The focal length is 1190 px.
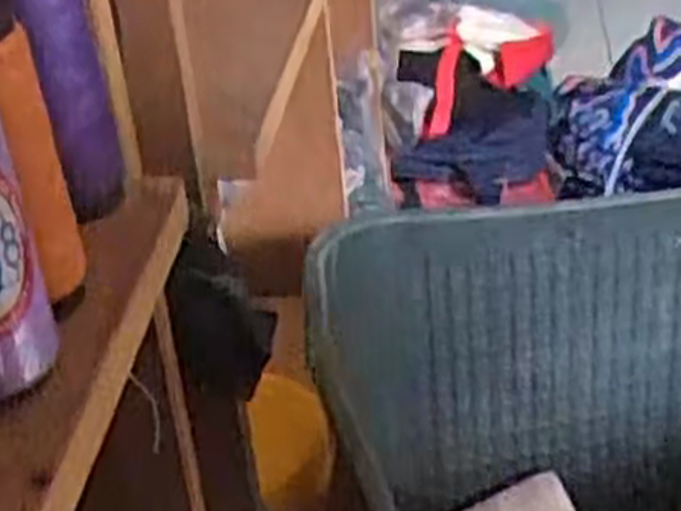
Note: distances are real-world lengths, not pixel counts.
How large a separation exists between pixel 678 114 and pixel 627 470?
98.8cm

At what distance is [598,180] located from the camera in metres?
1.948

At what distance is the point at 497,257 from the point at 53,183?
0.535 m

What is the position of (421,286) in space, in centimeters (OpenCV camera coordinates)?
(6.2, 2.4, 91.0)

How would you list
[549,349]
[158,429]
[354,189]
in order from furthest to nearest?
[354,189] > [549,349] > [158,429]

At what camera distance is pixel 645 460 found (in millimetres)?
1070

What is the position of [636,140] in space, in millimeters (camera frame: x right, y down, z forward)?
(465, -181, 1898)

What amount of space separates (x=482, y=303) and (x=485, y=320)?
2.0 cm

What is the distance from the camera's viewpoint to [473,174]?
5.762 feet

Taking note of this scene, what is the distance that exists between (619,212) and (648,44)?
1235mm

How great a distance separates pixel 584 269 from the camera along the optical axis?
93.5 centimetres

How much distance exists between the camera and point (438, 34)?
170.0 centimetres

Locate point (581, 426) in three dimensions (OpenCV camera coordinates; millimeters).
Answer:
(207, 147, 1040)

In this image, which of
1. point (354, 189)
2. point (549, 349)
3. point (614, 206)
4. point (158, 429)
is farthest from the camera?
point (354, 189)

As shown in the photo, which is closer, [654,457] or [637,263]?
[637,263]

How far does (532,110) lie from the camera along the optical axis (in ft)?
5.964

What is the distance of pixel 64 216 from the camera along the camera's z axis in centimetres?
42.5

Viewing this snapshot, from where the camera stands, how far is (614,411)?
40.79 inches

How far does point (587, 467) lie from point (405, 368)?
214 millimetres

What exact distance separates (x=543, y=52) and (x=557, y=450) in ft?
2.999

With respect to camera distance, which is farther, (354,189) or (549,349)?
(354,189)

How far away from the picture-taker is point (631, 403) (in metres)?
1.036

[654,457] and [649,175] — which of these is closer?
[654,457]
